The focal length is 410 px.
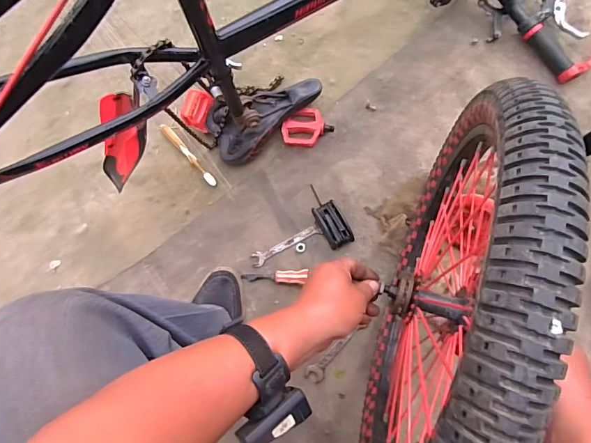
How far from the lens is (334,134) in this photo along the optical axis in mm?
782

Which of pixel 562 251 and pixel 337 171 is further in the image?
pixel 337 171

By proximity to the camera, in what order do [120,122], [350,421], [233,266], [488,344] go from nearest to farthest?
[488,344]
[120,122]
[350,421]
[233,266]

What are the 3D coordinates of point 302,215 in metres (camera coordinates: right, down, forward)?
(0.011, -0.011, 0.770)

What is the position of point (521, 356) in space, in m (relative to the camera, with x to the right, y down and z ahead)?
(0.127, 0.076, 0.236)

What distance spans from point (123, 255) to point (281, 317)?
52.9 centimetres

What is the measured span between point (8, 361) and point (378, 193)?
0.618 meters

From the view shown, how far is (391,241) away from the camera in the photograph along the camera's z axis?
75.1 cm

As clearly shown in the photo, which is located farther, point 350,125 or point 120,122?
point 350,125

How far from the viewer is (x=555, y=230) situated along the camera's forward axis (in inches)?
9.89

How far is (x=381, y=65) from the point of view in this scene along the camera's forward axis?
2.593 feet

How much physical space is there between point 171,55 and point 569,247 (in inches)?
18.85

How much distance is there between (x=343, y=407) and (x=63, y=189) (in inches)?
27.32

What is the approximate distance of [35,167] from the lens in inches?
17.41

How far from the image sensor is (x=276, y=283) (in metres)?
0.759

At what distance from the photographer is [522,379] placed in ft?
0.773

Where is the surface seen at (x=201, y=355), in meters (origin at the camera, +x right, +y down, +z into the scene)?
(-0.077, 0.110, 0.328)

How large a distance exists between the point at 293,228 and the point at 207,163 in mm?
217

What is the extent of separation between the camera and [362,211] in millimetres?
762

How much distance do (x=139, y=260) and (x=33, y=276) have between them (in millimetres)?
229

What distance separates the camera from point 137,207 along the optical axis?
2.658 feet

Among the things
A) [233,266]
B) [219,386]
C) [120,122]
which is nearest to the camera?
[219,386]

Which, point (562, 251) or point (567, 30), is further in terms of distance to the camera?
point (567, 30)
